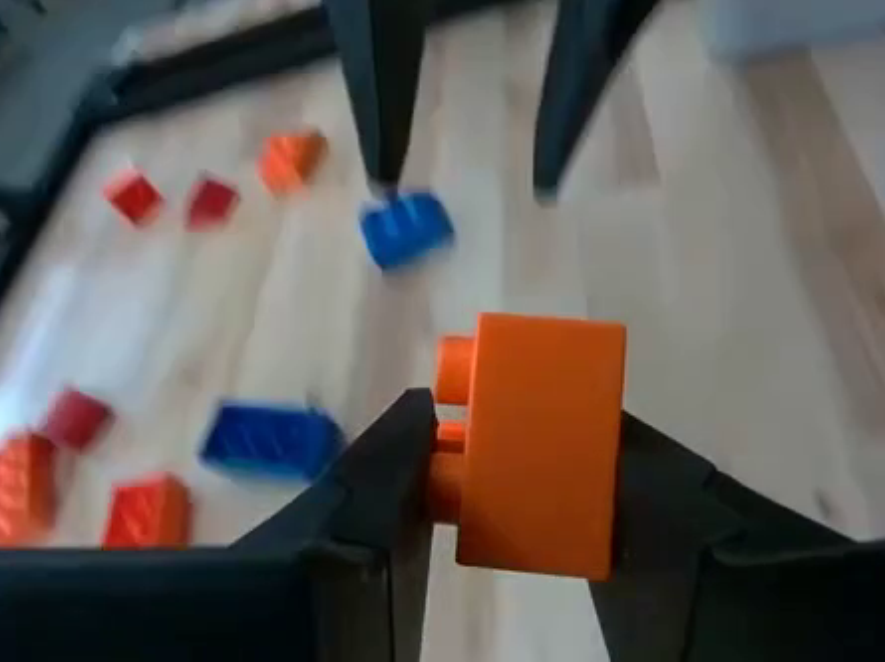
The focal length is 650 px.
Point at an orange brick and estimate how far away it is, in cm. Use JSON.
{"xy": [541, 390], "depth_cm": 8.0}
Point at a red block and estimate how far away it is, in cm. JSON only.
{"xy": [78, 416], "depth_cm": 37.0}
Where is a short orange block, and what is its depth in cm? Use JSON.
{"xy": [16, 470], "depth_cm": 35.6}
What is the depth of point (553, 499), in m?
0.08
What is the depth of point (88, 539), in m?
0.34
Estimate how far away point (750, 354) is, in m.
0.27
